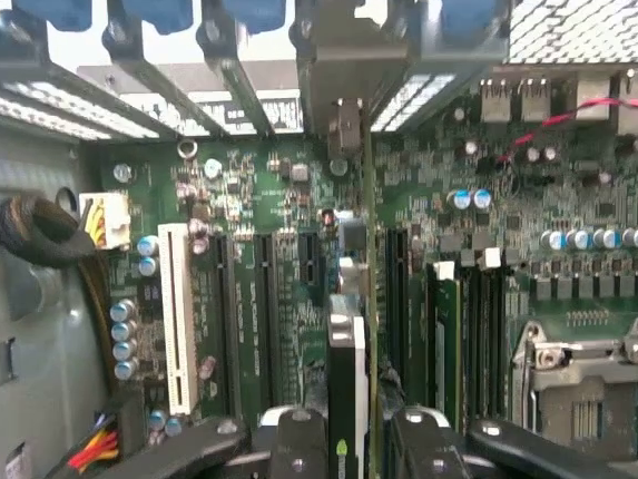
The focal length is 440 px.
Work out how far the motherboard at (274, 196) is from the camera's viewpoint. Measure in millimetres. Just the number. 207
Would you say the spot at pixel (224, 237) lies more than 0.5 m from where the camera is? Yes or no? no
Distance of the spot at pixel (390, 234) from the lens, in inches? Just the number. 8.0
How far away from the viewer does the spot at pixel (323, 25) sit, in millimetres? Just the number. 96
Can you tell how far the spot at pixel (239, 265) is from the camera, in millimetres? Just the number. 208
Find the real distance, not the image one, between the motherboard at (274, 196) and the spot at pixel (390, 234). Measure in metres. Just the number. 0.057
